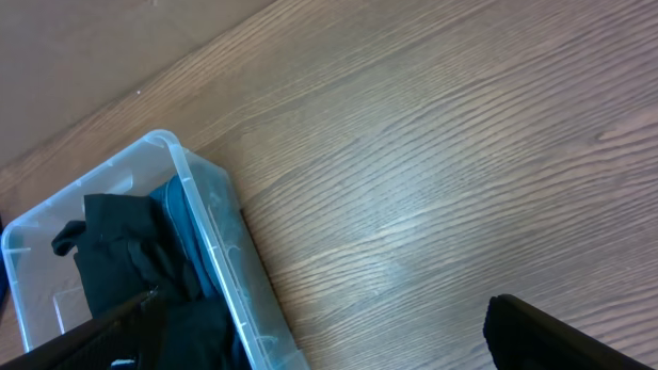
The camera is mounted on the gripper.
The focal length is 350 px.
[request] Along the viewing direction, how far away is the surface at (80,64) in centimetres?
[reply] The depth is 50.0 cm.
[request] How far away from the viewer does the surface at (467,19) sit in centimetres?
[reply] About 44.5 cm.
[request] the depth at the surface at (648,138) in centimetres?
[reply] Approximately 37.6 cm.
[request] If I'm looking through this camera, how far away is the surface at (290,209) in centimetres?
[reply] Roughly 47.5 cm from the viewpoint.
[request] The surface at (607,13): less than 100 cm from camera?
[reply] yep
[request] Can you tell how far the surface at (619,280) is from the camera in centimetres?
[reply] Maybe 36.6 cm.
